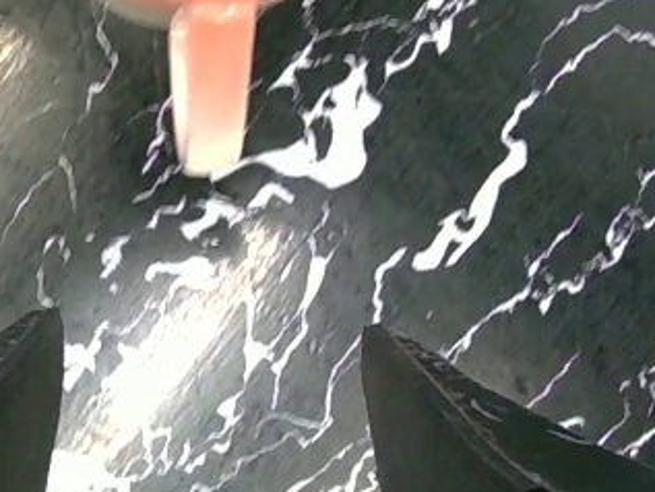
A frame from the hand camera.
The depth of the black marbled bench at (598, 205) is 28 centimeters.
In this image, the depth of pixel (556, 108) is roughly 27 centimeters.
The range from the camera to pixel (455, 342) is 28 centimeters.
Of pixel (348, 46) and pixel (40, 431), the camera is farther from pixel (348, 46).
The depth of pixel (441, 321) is 28 centimeters.
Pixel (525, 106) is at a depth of 27 centimeters.
